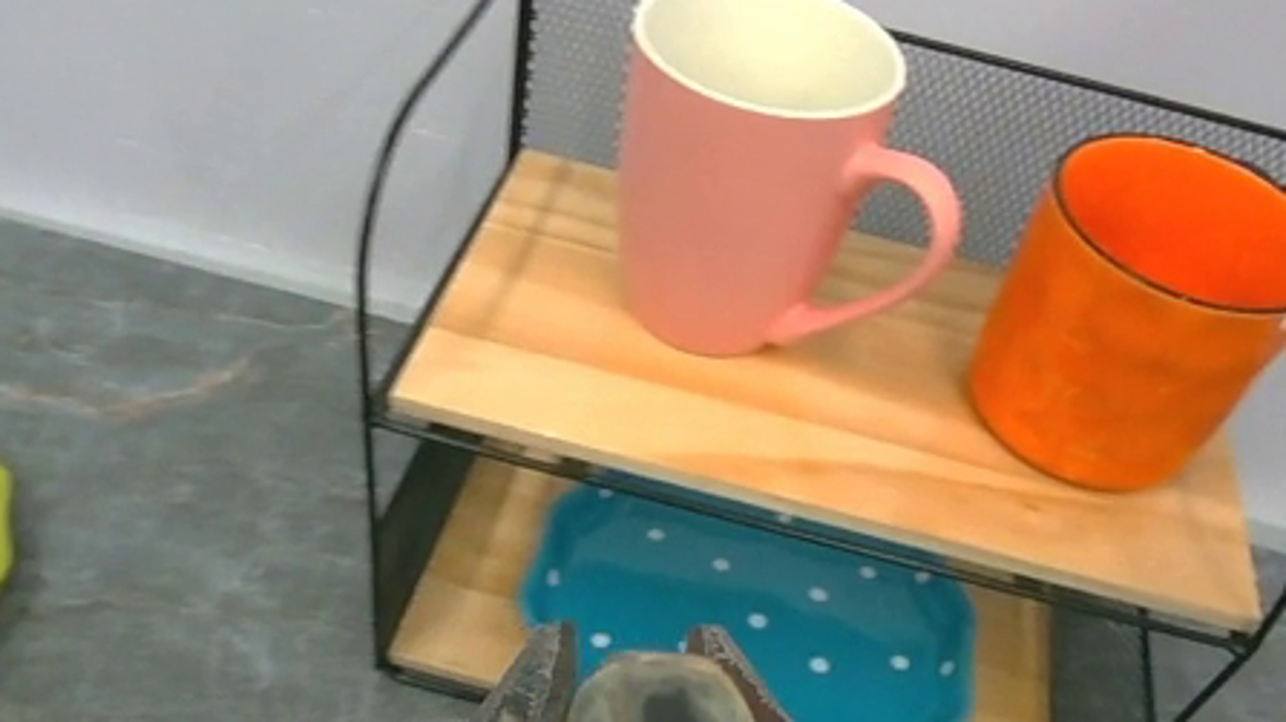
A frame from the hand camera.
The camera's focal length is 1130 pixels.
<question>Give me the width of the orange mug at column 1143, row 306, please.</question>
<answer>8.0 centimetres.</answer>
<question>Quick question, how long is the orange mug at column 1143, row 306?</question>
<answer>11.7 centimetres.</answer>
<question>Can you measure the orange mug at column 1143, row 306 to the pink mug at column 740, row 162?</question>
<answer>12.1 centimetres.</answer>
